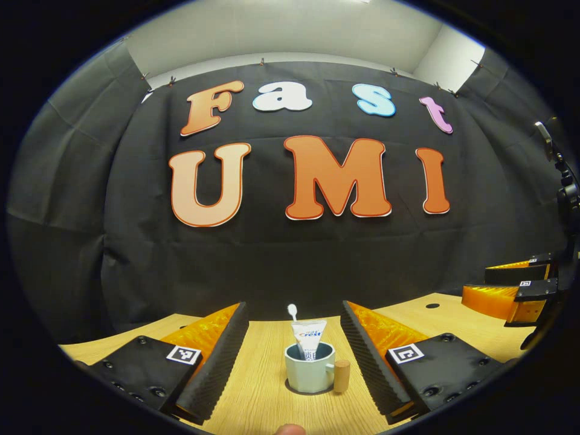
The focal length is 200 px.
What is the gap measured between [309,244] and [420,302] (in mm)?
569

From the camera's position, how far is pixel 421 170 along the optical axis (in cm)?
63.4

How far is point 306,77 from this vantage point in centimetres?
69.7

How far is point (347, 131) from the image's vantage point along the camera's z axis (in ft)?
2.12

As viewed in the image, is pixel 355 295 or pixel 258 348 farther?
pixel 355 295

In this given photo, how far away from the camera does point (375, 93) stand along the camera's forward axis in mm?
655

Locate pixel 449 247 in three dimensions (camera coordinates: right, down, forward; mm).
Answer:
(709, 148, 621)

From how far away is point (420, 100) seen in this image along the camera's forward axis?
2.124 ft

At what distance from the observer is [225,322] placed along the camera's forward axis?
0.10 meters

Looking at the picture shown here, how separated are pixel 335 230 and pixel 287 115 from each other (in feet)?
1.76

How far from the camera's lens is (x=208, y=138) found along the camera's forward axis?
0.65 m

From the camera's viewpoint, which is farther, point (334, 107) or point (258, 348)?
point (334, 107)

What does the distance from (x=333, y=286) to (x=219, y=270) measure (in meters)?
0.41

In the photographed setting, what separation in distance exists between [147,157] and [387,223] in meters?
1.03

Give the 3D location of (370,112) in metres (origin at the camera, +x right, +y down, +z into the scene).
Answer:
(0.340, -0.508, 0.645)

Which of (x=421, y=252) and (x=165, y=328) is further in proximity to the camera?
(x=421, y=252)

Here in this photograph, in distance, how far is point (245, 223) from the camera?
0.61 m

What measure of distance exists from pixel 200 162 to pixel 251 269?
0.48 meters

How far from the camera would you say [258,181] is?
0.62 metres

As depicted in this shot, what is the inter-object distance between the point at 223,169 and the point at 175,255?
0.40 meters

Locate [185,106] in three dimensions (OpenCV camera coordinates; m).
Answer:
(-0.523, -0.629, 0.689)
